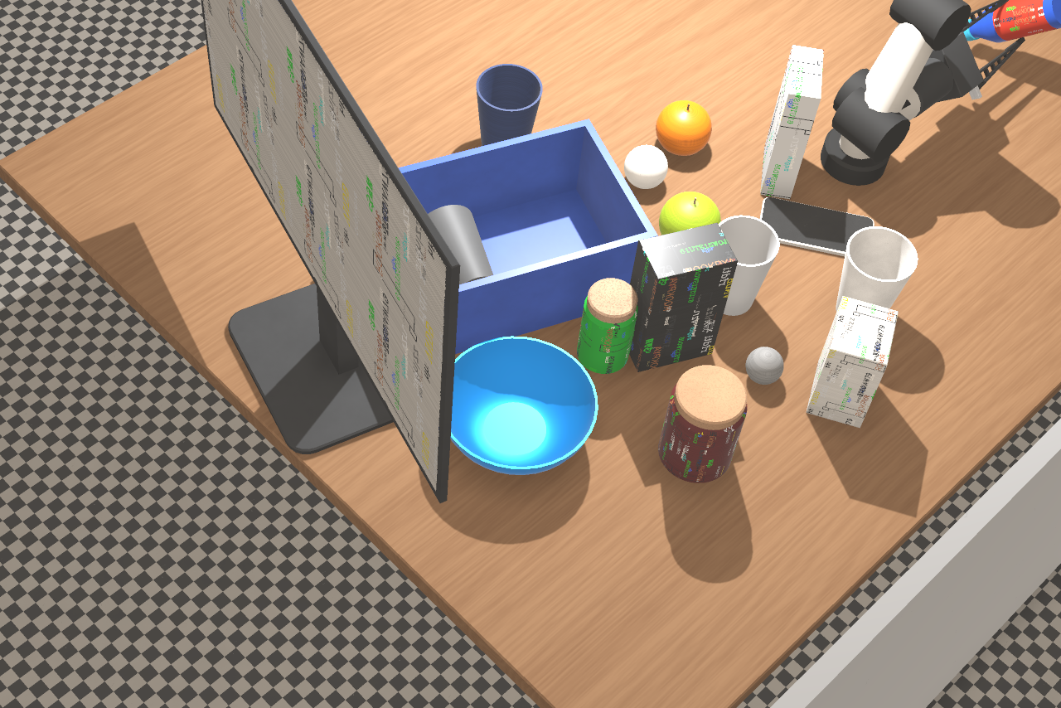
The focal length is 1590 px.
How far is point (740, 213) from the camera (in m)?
2.055
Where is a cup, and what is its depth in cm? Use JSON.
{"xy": [510, 95], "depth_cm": 206.0}
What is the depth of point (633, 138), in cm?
212.0
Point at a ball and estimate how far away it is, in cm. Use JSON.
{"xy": [646, 167], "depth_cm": 202.4}
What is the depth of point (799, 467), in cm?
183.1
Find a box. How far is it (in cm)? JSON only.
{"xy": [680, 295], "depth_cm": 179.0}
